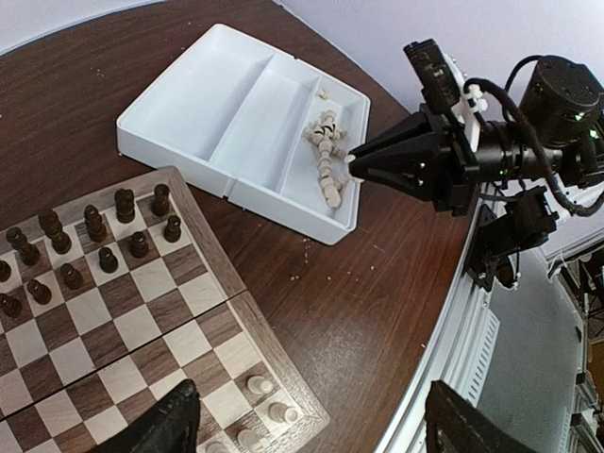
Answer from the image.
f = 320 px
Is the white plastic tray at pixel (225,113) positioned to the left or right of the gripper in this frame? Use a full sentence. Horizontally, the white plastic tray at pixel (225,113) is offset from the gripper to the left.
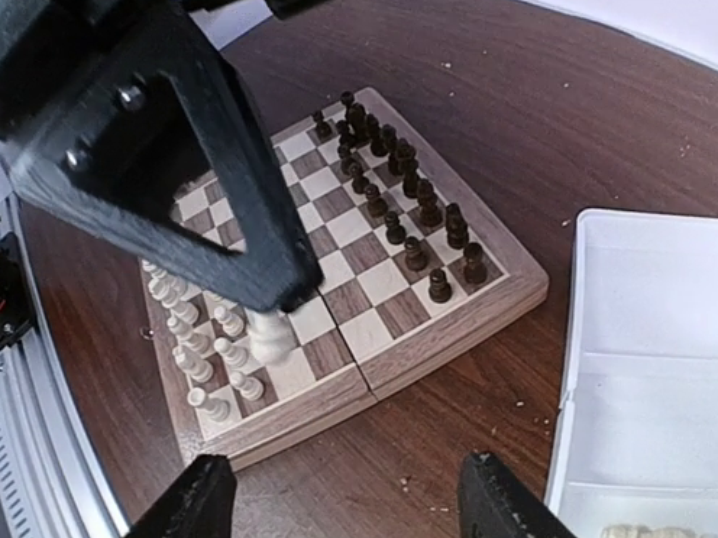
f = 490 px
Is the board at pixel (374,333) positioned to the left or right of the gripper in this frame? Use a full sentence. Horizontally, the board at pixel (374,333) is offset from the gripper to the right.
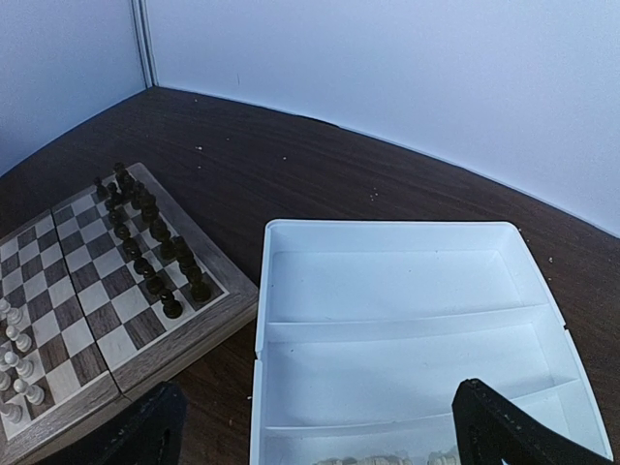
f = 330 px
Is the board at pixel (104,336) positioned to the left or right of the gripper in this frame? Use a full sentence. Horizontally, the board at pixel (104,336) is offset from the gripper to the left.
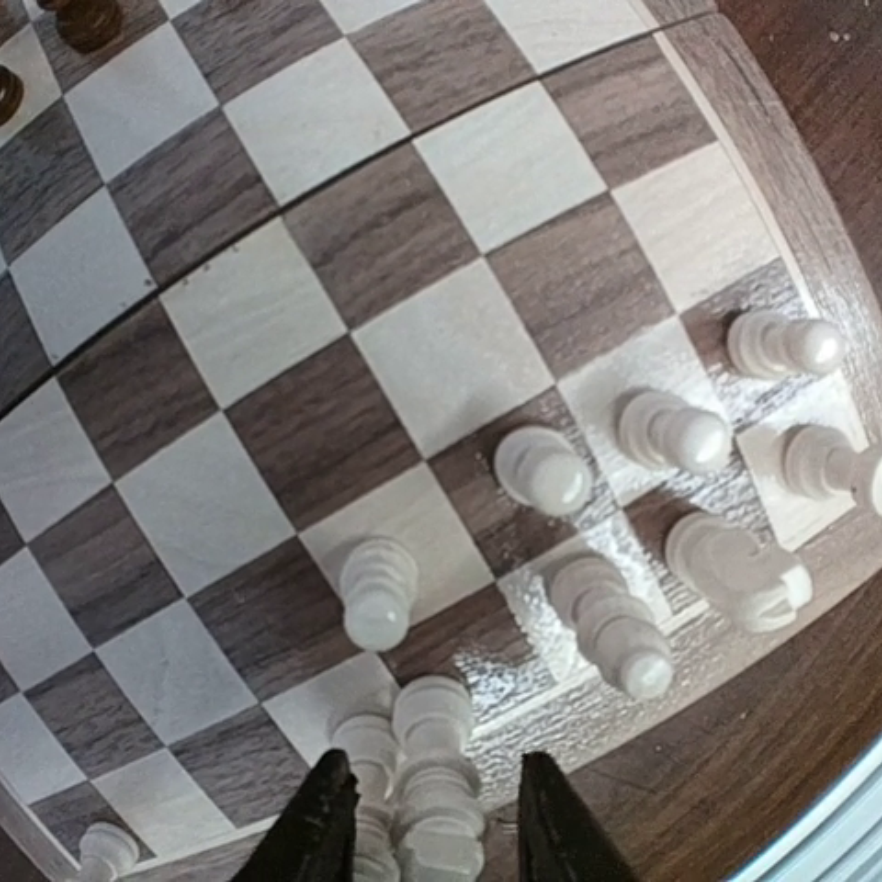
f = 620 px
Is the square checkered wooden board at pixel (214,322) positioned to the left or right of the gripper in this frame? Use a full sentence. Horizontally, the square checkered wooden board at pixel (214,322) is offset from the gripper to the left.
